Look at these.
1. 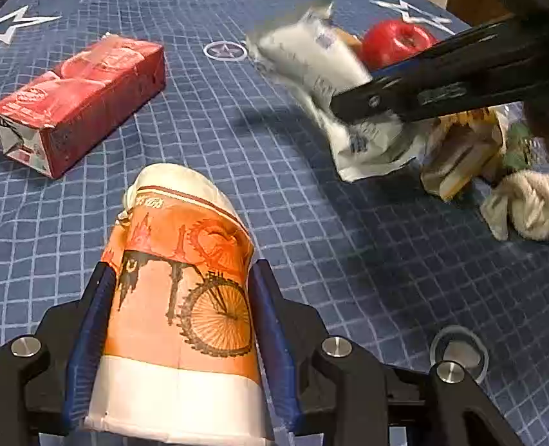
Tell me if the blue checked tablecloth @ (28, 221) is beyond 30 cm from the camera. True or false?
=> false
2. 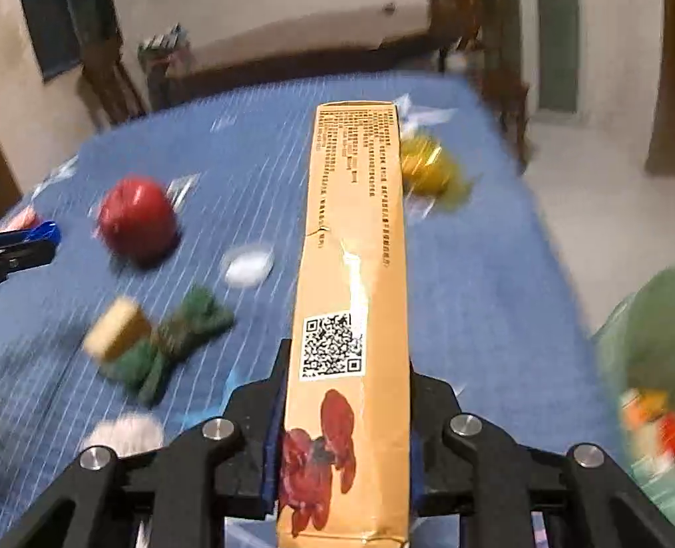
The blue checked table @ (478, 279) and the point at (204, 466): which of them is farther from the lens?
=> the blue checked table @ (478, 279)
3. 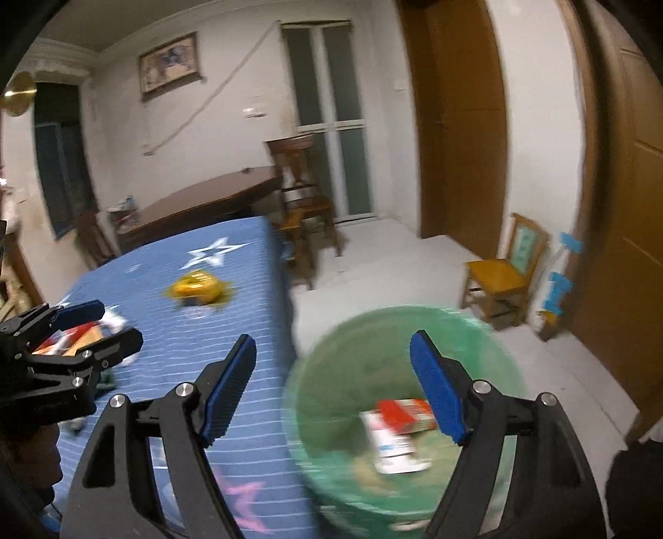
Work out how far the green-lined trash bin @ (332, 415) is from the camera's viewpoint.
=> about 26.4 cm
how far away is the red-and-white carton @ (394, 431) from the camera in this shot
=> about 26.7 cm
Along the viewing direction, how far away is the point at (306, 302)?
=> about 152.2 cm
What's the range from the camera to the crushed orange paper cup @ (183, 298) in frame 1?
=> about 10.0 cm
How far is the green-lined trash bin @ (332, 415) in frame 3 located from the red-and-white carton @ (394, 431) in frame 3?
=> about 8.3 cm
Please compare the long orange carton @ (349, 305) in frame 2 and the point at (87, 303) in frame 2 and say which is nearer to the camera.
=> the long orange carton @ (349, 305) in frame 2
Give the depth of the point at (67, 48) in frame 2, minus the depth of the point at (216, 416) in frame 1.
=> 144.9 cm
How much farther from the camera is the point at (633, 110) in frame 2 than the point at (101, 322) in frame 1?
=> 153.9 cm
